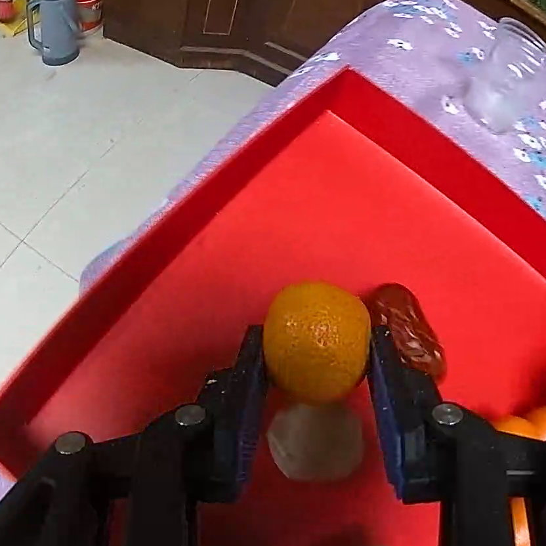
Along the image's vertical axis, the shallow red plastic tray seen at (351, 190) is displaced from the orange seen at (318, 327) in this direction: up.
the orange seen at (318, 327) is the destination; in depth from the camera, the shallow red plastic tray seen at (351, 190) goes closer
